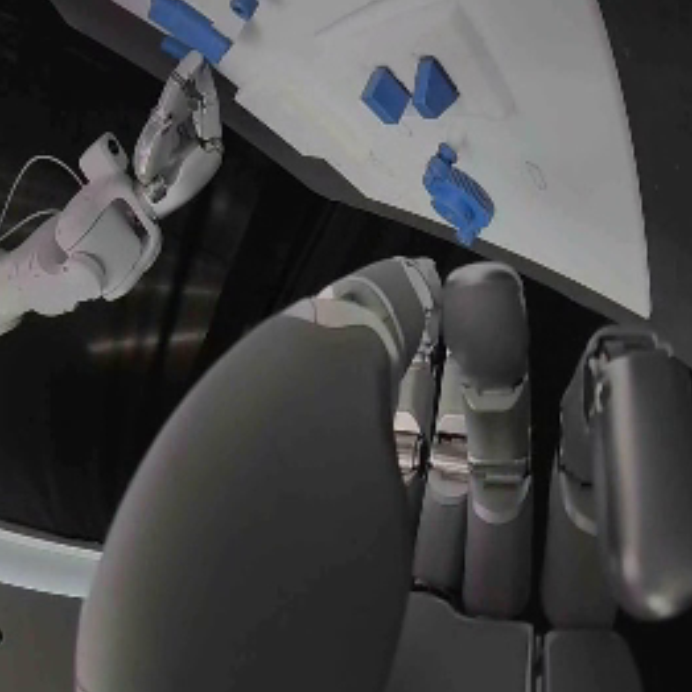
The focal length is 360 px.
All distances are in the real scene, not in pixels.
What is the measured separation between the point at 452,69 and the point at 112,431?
1388 millimetres

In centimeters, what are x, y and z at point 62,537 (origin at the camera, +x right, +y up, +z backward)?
(-116.9, -61.0, -110.6)

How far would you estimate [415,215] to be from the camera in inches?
17.36

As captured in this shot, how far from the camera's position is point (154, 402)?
1186 mm

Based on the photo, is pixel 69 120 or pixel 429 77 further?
pixel 69 120

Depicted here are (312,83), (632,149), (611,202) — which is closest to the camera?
(632,149)

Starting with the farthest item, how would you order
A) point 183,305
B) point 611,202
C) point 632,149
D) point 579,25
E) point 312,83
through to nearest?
1. point 183,305
2. point 312,83
3. point 611,202
4. point 632,149
5. point 579,25

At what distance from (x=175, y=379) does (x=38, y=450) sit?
1.954ft

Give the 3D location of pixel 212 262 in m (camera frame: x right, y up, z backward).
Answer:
(-0.441, 0.226, -1.132)

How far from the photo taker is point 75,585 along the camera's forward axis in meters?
0.927

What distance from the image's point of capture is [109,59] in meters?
0.774

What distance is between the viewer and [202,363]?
4.026ft

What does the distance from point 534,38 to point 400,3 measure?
5.7 centimetres

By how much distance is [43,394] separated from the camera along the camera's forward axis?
969mm

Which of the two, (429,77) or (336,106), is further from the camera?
(336,106)

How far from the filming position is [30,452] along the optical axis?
99.7 cm

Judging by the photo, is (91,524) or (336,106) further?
(91,524)

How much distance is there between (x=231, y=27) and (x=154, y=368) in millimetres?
1141

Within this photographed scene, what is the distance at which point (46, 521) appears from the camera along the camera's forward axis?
3.599 ft

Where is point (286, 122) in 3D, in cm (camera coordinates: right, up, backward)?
(-6.3, 19.3, -35.8)

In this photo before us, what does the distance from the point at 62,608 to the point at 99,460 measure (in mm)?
477

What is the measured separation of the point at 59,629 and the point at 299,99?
5.015 ft

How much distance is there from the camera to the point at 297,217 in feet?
3.981
